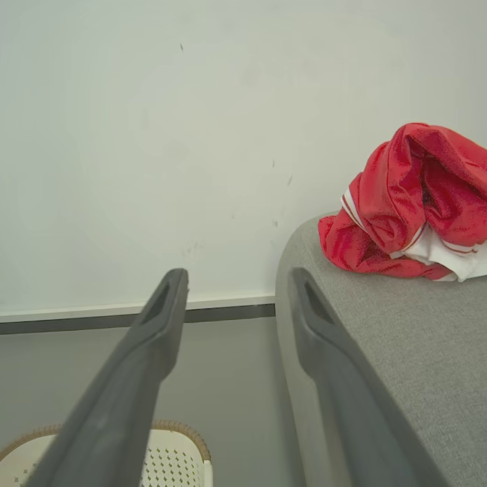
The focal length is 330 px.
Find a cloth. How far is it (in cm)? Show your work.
Location: (421, 224)
Edge pixels: (423, 275), (436, 125)
Size in pixels = sqrt((436 - 423)**2 + (275 - 125)**2) = 151 px
Actual size ~ 14.4 cm
Depth = focal length * actual size / size in pixels = 330 * 14.4 / 151 = 31.5 cm
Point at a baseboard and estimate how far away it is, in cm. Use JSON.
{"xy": [111, 310], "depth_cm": 80.2}
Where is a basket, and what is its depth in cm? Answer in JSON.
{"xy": [178, 467], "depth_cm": 47.5}
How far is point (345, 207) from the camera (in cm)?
36.5
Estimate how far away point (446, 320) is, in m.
0.29
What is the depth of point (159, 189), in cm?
66.5
